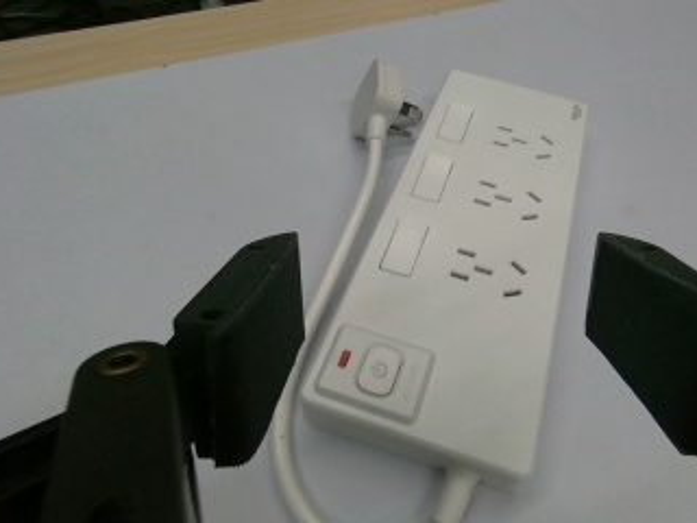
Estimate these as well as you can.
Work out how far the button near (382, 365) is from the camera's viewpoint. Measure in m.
Estimated at 0.176 m.

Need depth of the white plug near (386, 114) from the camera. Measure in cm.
It's roughly 25.9 cm from the lens.

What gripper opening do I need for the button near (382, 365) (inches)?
I'd put it at 0.5 in.

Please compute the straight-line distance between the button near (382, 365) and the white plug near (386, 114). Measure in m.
I get 0.145 m.

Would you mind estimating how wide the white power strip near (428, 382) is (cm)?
I'd put it at 8.5 cm.

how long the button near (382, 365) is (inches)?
That's around 0.7 in.

